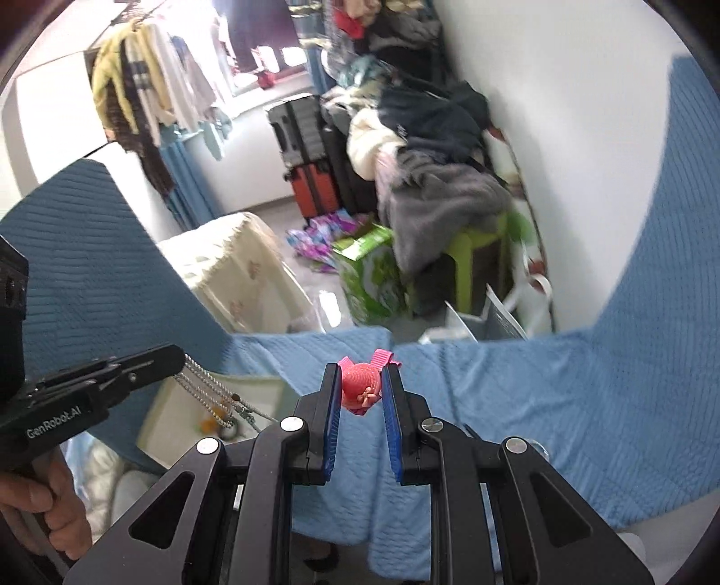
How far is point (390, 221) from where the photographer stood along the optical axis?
81.6cm

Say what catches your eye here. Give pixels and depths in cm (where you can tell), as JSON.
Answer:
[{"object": "white tray", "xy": [275, 387], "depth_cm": 33.9}, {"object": "ribbon", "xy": [360, 385], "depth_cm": 12.4}, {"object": "silver bead chain", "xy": [203, 389]}]

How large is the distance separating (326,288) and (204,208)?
1.636 metres

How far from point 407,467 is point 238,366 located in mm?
513

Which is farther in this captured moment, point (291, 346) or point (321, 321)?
point (321, 321)

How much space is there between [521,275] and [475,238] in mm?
190

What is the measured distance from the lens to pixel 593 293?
42.8cm

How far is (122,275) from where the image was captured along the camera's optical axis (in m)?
0.332

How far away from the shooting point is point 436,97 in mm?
740

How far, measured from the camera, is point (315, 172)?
1428 mm

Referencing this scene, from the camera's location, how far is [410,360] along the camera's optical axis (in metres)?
0.427

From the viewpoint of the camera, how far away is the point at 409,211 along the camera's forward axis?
2.192 feet

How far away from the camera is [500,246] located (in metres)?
0.733

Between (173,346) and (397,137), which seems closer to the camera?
(173,346)

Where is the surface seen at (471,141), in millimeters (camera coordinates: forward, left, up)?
(657, -332, 458)

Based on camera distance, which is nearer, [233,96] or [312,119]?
[312,119]

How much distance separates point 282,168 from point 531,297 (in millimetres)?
2060

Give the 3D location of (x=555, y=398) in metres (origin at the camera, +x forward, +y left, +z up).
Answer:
(0.316, -0.298, -0.147)
